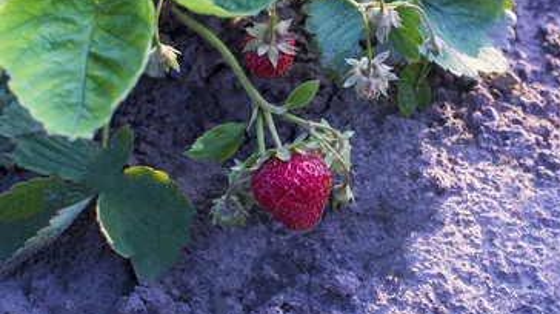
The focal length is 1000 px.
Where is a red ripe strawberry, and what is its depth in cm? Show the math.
Position in the image: (293, 188)
Endpoints: (251, 188), (328, 188)
Size in pixels = 328 - 251 = 77 px
Physical size ≈ 2.9 cm
Distance = focal length × physical size / size in pixels = 1000 × 2.9 / 77 = 37.7 cm
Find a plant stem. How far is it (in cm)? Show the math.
Position in the image: (228, 59)
Endpoints: (174, 6), (273, 111)
Size in pixels = √((273 - 174)² + (111 - 6)²) = 144 px
Physical size ≈ 5.7 cm
Distance = focal length × physical size / size in pixels = 1000 × 5.7 / 144 = 39.6 cm
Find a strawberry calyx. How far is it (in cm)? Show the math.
Position in the image: (271, 40)
Endpoints: (251, 39), (294, 42)
Size in pixels = √((294 - 251)² + (42 - 39)²) = 43 px
Physical size ≈ 1.7 cm
Distance = focal length × physical size / size in pixels = 1000 × 1.7 / 43 = 39.5 cm
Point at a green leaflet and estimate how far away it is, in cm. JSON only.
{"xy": [466, 11], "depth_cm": 45.4}
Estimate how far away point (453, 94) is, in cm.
44.7
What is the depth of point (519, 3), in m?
0.49
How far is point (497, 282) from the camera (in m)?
0.38
